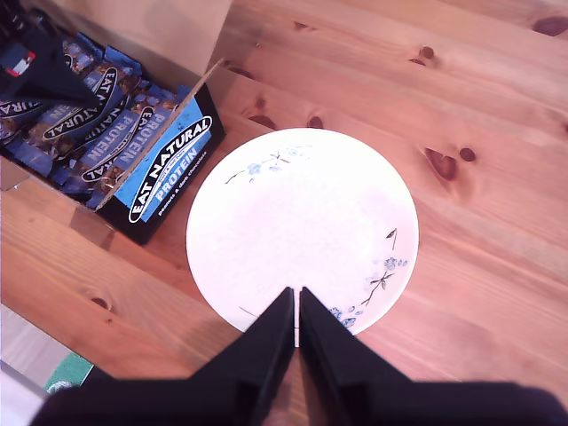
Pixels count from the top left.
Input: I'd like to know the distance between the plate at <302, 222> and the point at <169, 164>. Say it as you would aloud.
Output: thirteen centimetres
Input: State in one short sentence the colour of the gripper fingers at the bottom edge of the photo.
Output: The gripper fingers are black.
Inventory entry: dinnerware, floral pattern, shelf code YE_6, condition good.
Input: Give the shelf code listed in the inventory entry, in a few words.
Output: Shelf code YE_6
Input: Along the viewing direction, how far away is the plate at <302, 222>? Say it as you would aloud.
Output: thirty-seven centimetres
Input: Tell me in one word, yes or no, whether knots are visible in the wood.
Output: Yes
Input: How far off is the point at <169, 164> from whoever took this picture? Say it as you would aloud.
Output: thirty-five centimetres
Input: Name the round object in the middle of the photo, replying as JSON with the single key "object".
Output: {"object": "plate"}
